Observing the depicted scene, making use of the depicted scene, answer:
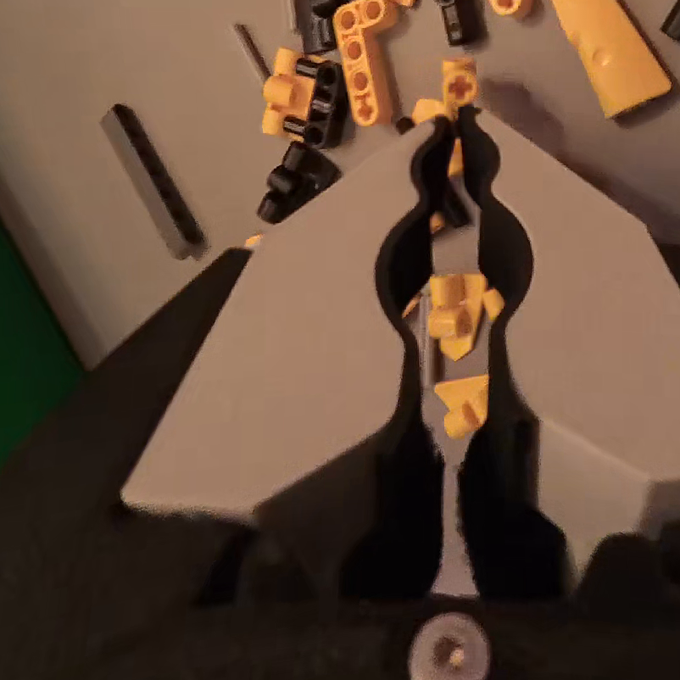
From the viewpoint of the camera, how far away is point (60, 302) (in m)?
0.271

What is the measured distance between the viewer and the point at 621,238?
9.1cm

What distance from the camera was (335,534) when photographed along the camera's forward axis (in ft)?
0.250

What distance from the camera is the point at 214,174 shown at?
213 millimetres

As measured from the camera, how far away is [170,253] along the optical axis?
232 millimetres

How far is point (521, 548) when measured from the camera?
0.177m

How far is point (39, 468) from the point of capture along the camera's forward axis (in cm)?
7.8

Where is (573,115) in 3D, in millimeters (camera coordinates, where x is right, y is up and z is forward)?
(53, 51, 143)

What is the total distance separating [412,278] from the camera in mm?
103

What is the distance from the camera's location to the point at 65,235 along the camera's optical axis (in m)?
0.262
